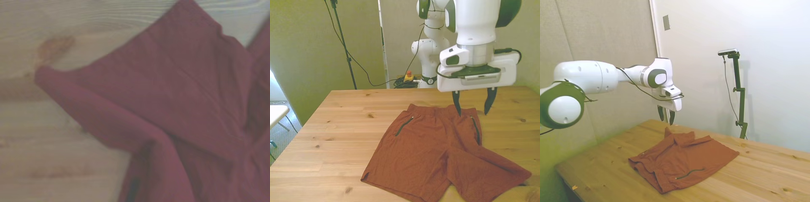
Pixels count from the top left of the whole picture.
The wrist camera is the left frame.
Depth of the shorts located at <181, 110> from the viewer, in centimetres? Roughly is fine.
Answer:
around 31 cm
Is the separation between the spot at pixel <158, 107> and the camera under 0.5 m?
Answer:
yes
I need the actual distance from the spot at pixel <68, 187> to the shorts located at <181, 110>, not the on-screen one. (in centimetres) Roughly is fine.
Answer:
around 17 cm
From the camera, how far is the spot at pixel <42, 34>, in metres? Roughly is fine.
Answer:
around 0.35 m
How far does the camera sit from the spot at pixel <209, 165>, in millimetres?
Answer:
around 302 mm
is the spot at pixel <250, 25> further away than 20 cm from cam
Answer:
yes
